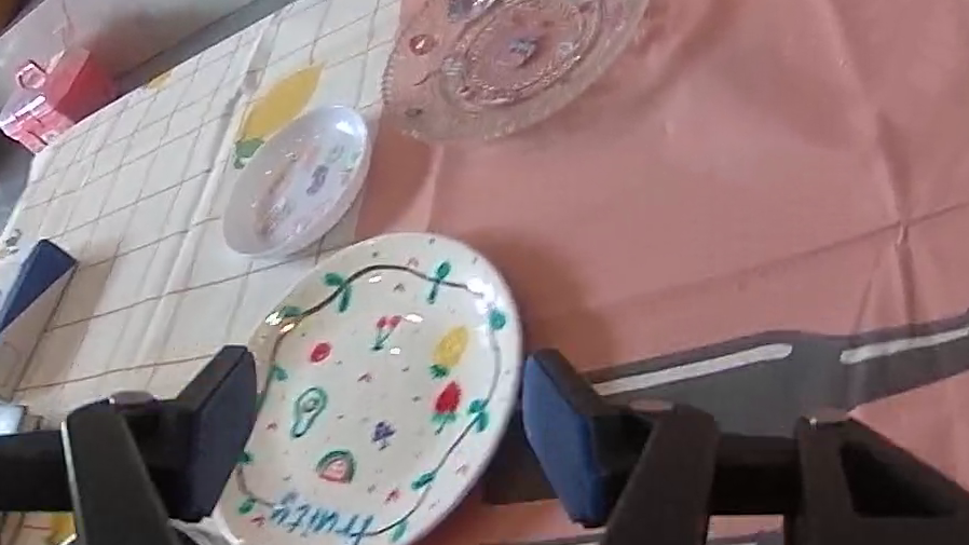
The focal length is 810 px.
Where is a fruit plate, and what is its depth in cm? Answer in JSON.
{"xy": [532, 22], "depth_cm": 40.5}
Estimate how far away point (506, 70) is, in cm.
39.4
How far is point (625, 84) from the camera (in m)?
0.339
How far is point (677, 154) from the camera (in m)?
0.298
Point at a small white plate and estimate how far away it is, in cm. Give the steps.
Pixel: (304, 178)
Edge pixels: (233, 250), (363, 119)
Span in the image = √((363 − 233)² + (250 − 119)²) = 185 px
Physical span ≈ 9.8 cm
Depth = focal length × physical span ÷ span in the image = 810 × 9.8 ÷ 185 = 42.9 cm
